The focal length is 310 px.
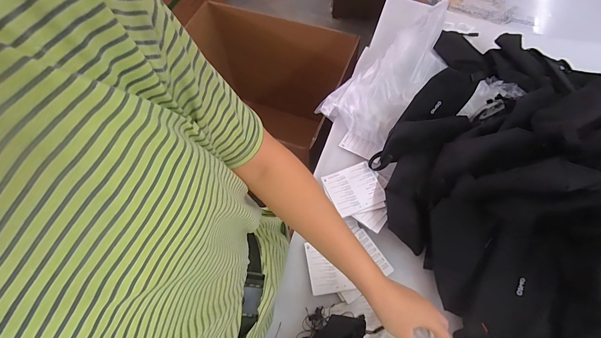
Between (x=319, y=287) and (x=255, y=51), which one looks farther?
(x=255, y=51)

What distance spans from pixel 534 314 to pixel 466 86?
1.279 ft

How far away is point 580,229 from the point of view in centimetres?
42.1

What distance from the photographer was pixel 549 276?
17.55 inches

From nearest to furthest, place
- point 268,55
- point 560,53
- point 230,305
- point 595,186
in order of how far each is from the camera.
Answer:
point 230,305
point 595,186
point 560,53
point 268,55

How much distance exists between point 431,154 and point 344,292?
0.957 ft

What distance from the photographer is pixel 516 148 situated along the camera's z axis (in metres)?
0.48

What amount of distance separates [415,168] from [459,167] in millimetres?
83

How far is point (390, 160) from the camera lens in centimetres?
59.4

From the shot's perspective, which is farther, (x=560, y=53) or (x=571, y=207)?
(x=560, y=53)

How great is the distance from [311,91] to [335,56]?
0.20 metres

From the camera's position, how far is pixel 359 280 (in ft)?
1.30

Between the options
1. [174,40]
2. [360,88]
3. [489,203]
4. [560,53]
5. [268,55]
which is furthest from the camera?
[268,55]

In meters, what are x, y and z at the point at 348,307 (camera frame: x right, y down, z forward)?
(0.081, 0.233, 0.519)

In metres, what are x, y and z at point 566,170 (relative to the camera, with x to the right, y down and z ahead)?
(0.339, 0.002, 0.394)

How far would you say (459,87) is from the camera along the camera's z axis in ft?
1.91

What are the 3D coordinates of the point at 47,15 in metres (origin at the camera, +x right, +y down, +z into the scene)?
(-0.128, -0.078, 0.157)

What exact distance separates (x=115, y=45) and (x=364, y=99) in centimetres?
52.8

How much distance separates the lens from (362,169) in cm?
61.3

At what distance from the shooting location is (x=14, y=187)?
155 millimetres

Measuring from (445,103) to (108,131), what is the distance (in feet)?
1.89

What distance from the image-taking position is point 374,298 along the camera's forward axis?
39.9 centimetres

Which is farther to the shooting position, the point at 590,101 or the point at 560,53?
the point at 560,53
